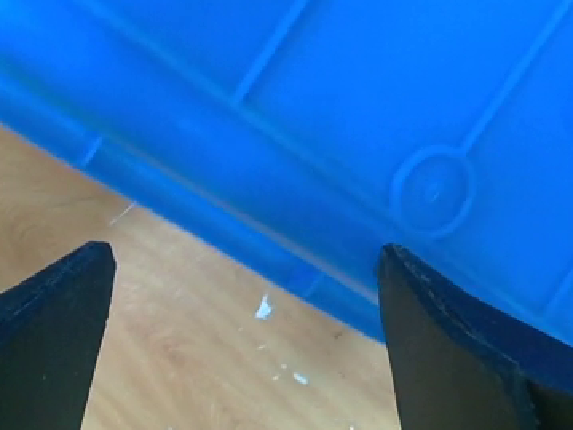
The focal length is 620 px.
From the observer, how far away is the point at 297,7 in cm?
13.7

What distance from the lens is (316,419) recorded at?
0.340 metres

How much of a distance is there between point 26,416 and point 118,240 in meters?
0.253

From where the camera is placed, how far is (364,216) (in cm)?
15.7

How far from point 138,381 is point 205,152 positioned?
242 millimetres

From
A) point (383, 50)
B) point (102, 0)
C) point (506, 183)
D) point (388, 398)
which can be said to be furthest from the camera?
point (388, 398)

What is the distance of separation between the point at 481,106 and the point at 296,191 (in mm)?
55

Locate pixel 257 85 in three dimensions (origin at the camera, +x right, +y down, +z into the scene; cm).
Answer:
(-0.7, -2.9, 13.9)

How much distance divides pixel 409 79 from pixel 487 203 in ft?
0.141

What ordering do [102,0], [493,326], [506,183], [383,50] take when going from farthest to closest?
[506,183]
[383,50]
[102,0]
[493,326]

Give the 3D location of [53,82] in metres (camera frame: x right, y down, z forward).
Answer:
(-0.048, -0.027, 0.126)

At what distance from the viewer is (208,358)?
13.52 inches

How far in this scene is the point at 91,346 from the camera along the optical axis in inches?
5.26

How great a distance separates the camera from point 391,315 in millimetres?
137

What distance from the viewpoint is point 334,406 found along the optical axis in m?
0.339

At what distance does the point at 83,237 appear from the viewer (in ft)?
1.139

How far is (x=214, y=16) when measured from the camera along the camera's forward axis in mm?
132

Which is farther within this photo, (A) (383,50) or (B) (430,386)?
(A) (383,50)

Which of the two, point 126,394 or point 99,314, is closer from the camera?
point 99,314

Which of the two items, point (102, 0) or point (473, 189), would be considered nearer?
point (102, 0)

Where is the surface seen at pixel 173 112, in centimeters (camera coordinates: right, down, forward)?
(-2.5, -2.2, 13.4)

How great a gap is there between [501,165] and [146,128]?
96mm
